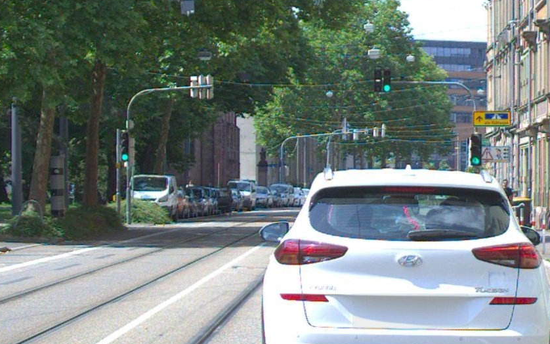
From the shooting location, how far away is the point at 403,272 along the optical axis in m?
13.3

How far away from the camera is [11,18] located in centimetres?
5484

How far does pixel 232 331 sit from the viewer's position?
2340 centimetres

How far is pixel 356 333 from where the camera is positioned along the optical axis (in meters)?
13.3

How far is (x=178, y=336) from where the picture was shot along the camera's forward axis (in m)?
22.2

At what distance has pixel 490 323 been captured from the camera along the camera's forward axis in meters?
13.3

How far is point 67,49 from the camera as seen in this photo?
5500cm
